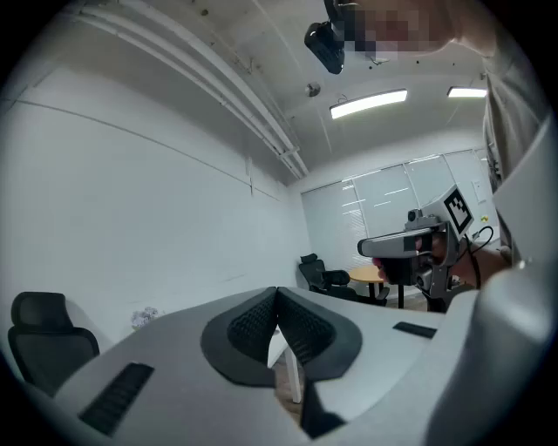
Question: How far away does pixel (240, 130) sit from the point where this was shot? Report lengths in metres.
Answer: 1.735

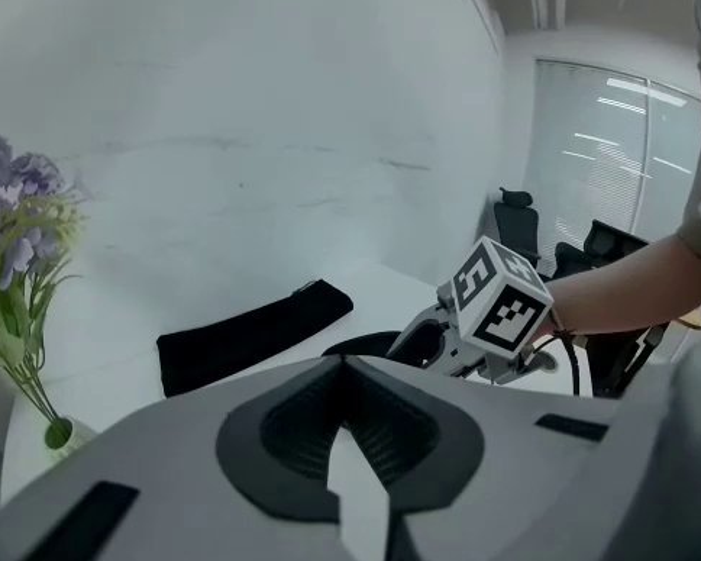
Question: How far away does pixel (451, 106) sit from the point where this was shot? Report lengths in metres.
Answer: 0.655

